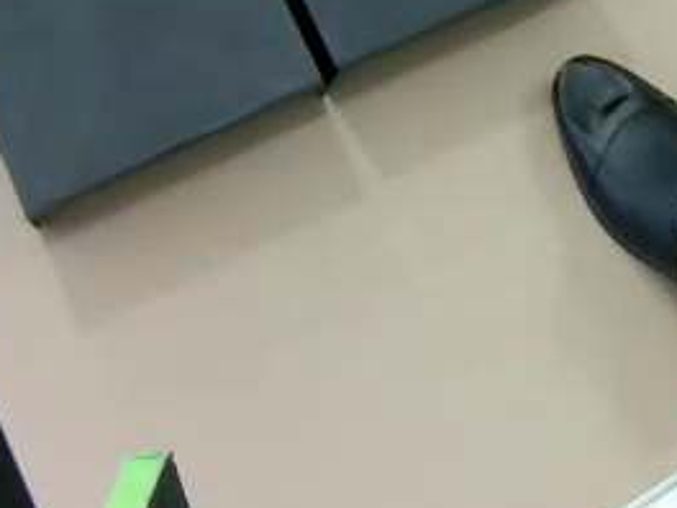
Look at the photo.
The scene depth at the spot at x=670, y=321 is 60.4cm.
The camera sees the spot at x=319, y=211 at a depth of 63.9cm.
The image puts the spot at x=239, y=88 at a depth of 59.5cm.
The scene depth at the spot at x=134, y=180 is 65.0cm.
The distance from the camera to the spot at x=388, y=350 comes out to 60.7cm.
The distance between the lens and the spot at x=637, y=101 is 61.4cm.
